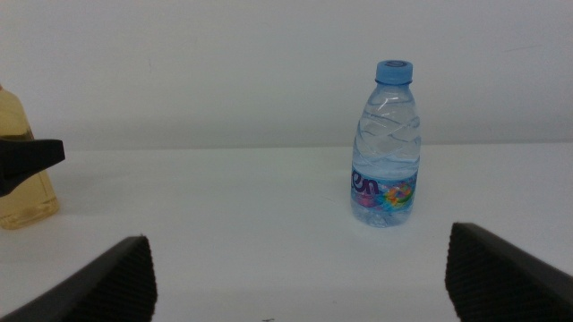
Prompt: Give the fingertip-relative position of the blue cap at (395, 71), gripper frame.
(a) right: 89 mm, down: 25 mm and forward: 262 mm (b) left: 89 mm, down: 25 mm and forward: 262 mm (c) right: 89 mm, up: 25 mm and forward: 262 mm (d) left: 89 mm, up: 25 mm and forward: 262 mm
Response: c

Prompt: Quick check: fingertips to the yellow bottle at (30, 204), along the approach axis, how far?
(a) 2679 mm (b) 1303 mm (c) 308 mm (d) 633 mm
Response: c

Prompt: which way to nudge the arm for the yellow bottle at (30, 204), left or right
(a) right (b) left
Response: b

